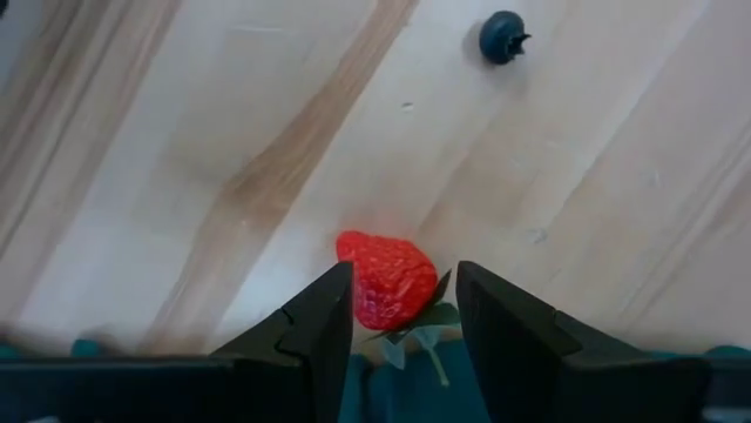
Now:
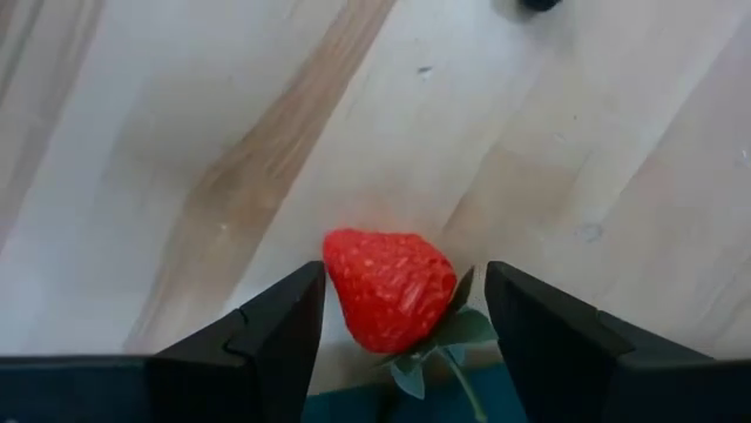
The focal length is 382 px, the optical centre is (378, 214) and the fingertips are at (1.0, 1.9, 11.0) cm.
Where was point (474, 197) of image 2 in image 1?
[445, 205]
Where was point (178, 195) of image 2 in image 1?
[208, 197]
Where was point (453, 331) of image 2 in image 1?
[431, 316]
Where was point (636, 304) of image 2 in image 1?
[572, 295]
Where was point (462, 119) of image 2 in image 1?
[436, 144]
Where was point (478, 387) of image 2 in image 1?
[442, 357]
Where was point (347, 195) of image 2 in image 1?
[344, 200]
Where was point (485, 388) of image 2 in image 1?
[447, 358]
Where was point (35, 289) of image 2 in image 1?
[86, 270]
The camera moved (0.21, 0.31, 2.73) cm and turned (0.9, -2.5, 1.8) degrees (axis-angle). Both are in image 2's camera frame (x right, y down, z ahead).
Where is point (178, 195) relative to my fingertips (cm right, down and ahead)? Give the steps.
Same point in image 1: (208, 197)
Lens distortion: small
Corrected for the turn = (208, 197) rotated by (-0.9, 2.5, -1.8) degrees = (227, 208)
Parallax in x = 227 − 178 = 49 px
Pixels from centre = 227 − 378 = -151 px
Depth = (focal length × move right − pixels from centre × move ahead) ÷ parallax = (382 × 0.21 − (-151) × 2.73) ÷ 49 = (80.22 − (-412.23)) ÷ 49 = 492.45 ÷ 49 = 10.0 cm
Right of the camera = (x − centre x) × depth ÷ focal length = (178 − 378) × 10.0 ÷ 382 = -5.2 cm
Down from the camera = (y − centre y) × depth ÷ focal length = (195 − 214) × 10.0 ÷ 382 = -0.5 cm
Offset = (right, down, depth) − fingertips = (-5.2, -0.5, 10.0) − (1.0, 1.9, 11.0) = (-6.2, -2.4, -1.0) cm
Would closing now pinch that exact spot? no
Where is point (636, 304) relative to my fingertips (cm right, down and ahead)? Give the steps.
Same point in image 1: (572, 295)
Lens distortion: small
Corrected for the turn = (572, 295) rotated by (-0.9, 2.5, -1.8) degrees = (597, 297)
Parallax in x = 597 − 636 = -39 px
Pixels from centre = 597 − 378 = 219 px
Depth = (focal length × move right − pixels from centre × move ahead) ÷ parallax = (382 × 0.21 − 219 × 2.73) ÷ (-39) = (80.22 − 597.87) ÷ (-39) = -517.65 ÷ (-39) = 13.3 cm
Right of the camera = (x − centre x) × depth ÷ focal length = (636 − 378) × 13.3 ÷ 382 = 9.0 cm
Down from the camera = (y − centre y) × depth ÷ focal length = (304 − 214) × 13.3 ÷ 382 = 3.1 cm
Offset = (right, down, depth) − fingertips = (9.0, 3.1, 13.3) − (1.0, 1.9, 11.0) = (8.0, 1.2, 2.3) cm
Would closing now pinch that exact spot? no
